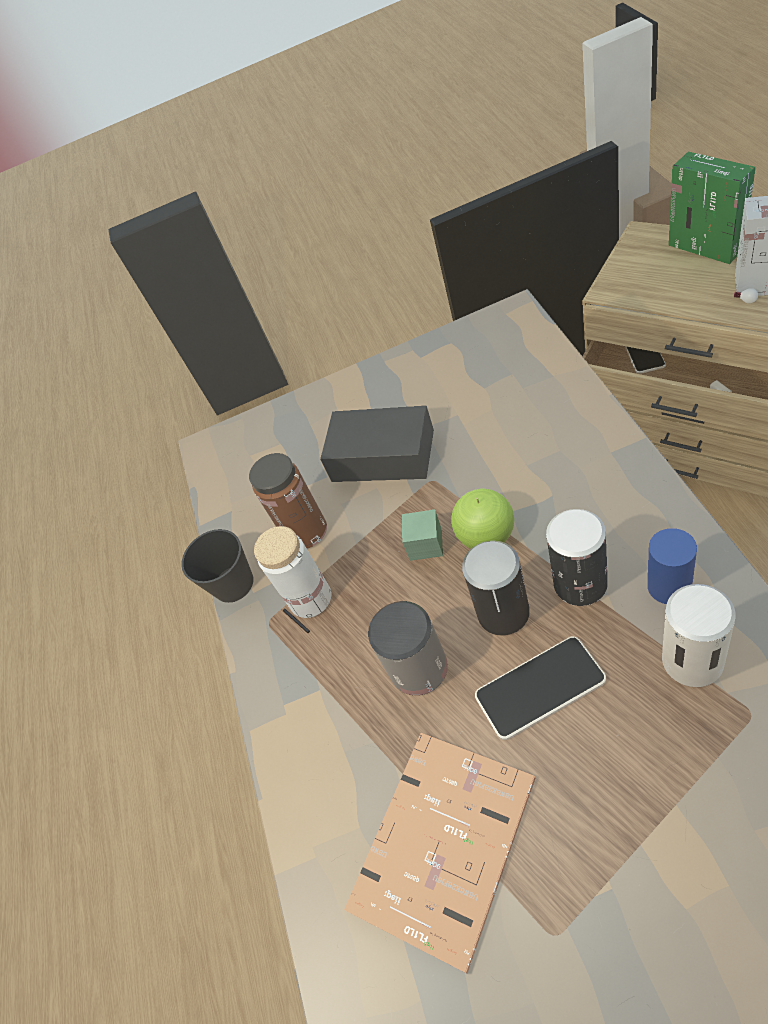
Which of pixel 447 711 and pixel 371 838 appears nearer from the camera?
pixel 371 838

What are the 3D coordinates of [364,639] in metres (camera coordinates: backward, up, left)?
(-0.998, -0.166, 0.025)

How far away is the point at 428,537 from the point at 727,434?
1.22 meters

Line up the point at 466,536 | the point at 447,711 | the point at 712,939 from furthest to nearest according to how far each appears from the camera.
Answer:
the point at 466,536, the point at 447,711, the point at 712,939

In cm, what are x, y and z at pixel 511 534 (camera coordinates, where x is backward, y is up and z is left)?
(-103.6, -3.0, -17.2)

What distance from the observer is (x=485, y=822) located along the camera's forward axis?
0.82m

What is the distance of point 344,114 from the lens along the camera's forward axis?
3863mm

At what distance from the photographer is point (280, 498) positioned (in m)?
1.01

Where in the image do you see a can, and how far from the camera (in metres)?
(496,587), 0.858 metres

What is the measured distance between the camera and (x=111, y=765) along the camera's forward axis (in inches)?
80.26

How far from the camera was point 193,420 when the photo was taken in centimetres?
277.5

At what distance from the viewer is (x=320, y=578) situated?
100.7 centimetres

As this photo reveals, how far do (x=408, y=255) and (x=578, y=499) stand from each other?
223.4 centimetres

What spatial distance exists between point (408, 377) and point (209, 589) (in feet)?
1.59

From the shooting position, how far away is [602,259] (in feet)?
7.25

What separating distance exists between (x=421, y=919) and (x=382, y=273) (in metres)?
2.60

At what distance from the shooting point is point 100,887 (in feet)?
6.08
